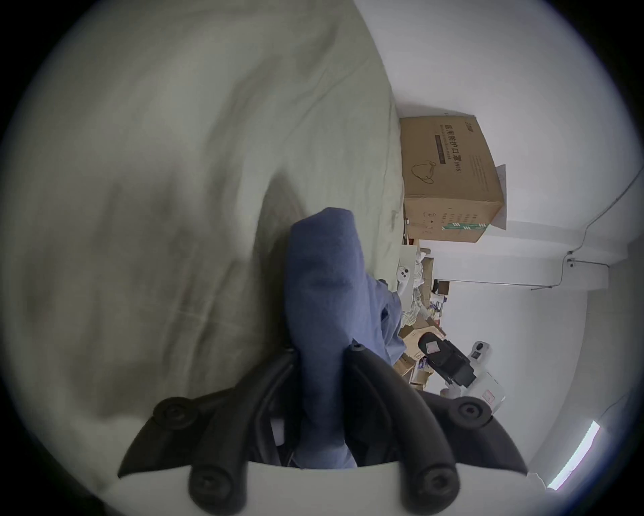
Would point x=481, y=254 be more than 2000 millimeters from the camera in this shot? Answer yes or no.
yes
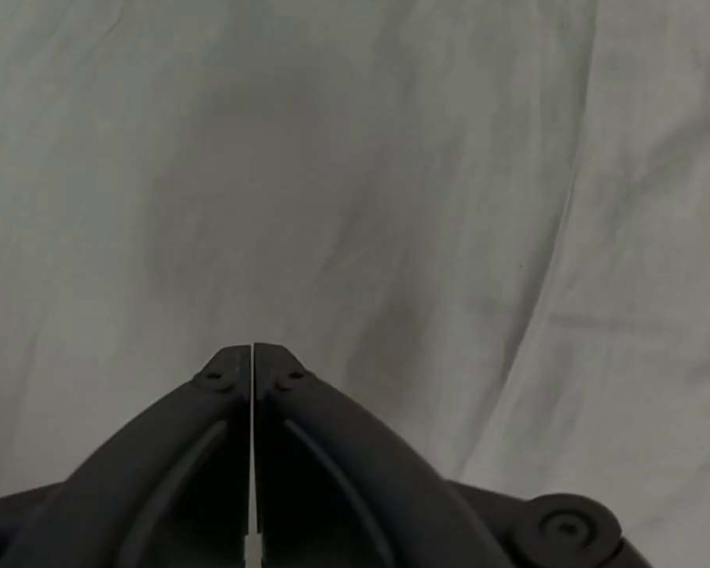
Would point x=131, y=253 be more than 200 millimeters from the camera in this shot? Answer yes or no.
no
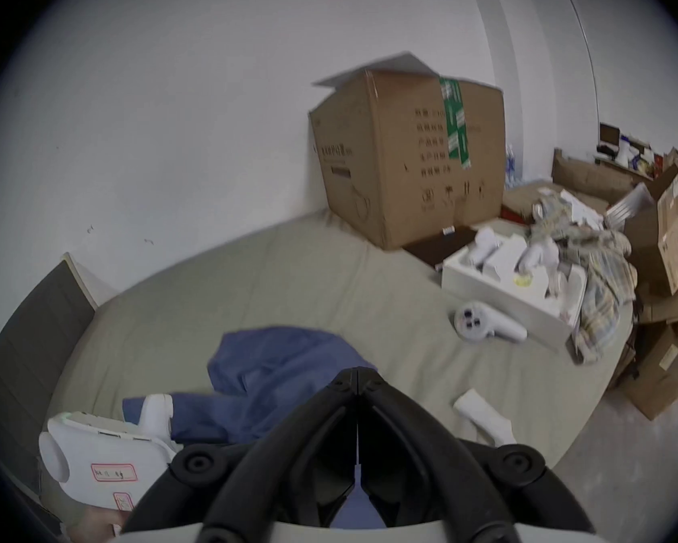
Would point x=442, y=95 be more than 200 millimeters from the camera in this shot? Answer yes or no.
yes
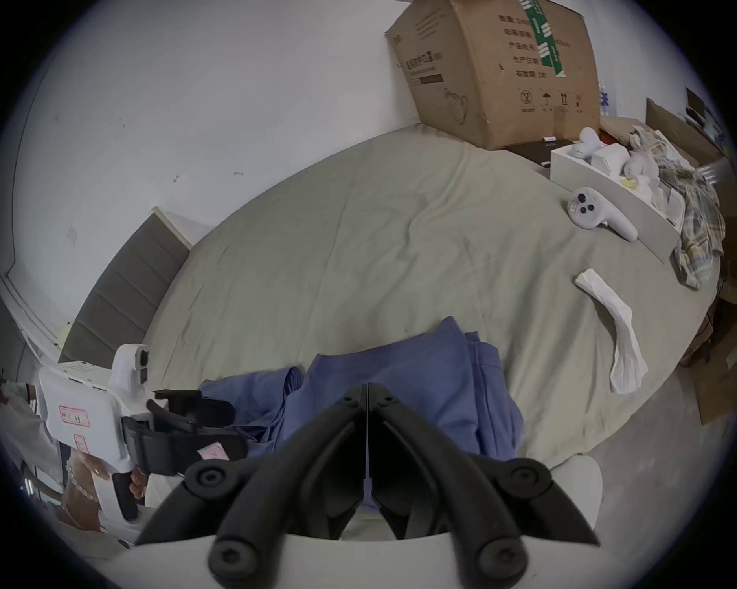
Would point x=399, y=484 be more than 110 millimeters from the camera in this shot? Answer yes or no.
no
